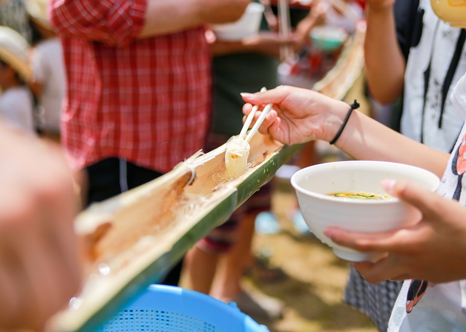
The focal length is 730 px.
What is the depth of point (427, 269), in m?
0.693
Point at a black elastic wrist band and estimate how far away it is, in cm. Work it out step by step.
Location: (345, 121)
Edges: (332, 144), (356, 101)
Size in pixels = √((356 − 332)² + (144 − 101)²) = 49 px
Actual size ≈ 6.3 cm
Distance = focal length × actual size ÷ size in pixels = 730 × 6.3 ÷ 49 = 93.9 cm
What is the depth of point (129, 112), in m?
1.187
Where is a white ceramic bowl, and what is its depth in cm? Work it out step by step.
Location: (354, 208)
Edges: (299, 203), (438, 186)
Size in pixels = √((438 − 299)² + (203 − 186)²) = 140 px
Actual size ≈ 14.4 cm
Distance = focal length × actual size ÷ size in pixels = 730 × 14.4 ÷ 140 = 75.1 cm
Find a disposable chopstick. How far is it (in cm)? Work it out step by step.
Location: (250, 118)
Edges: (240, 138), (264, 86)
Size in pixels = √((264 − 240)² + (138 − 86)²) = 57 px
Actual size ≈ 7.0 cm
Distance = focal length × actual size ÷ size in pixels = 730 × 7.0 ÷ 57 = 89.6 cm
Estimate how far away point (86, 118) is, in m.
1.202
